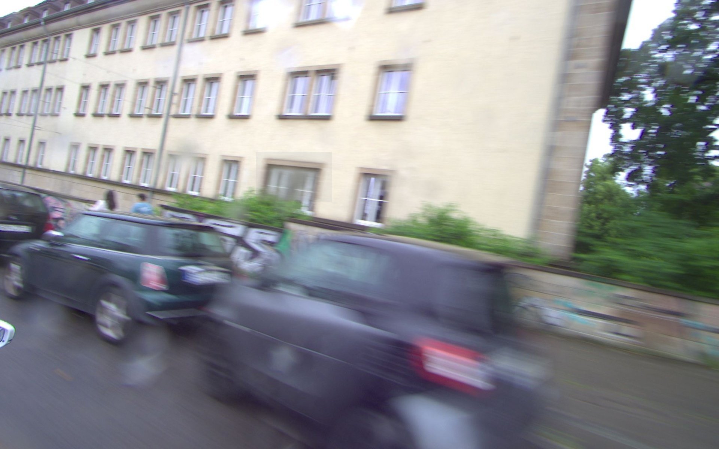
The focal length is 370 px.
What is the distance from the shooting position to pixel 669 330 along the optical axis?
6717 mm

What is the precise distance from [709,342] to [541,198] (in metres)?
4.85

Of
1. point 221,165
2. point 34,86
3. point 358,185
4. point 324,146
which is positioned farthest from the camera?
point 34,86

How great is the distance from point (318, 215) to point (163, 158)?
35.0ft

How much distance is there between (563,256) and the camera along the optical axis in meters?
10.0

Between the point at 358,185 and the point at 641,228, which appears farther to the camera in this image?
the point at 358,185

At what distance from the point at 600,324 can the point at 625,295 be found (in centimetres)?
69

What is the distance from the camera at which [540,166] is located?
34.7 ft

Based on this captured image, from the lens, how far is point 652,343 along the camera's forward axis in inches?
268

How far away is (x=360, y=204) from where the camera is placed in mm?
13608

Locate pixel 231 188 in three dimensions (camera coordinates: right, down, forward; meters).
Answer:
(-5.98, -2.07, 17.06)

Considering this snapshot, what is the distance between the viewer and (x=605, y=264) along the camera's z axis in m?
7.51

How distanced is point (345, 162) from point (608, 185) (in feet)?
149

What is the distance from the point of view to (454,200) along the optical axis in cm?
1171

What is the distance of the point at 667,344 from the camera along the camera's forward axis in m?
6.73

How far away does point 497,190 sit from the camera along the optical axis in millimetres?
11068

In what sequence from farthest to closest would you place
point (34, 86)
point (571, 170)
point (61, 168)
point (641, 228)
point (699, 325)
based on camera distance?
point (34, 86), point (61, 168), point (571, 170), point (641, 228), point (699, 325)

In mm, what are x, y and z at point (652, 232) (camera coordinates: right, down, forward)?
(6786, -49, 8615)

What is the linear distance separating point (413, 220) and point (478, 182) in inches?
104

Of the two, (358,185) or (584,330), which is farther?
(358,185)

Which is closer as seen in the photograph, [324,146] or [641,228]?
[641,228]

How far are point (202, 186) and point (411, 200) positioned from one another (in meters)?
10.7

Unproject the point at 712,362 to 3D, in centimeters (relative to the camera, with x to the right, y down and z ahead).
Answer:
(615, 215, 647)
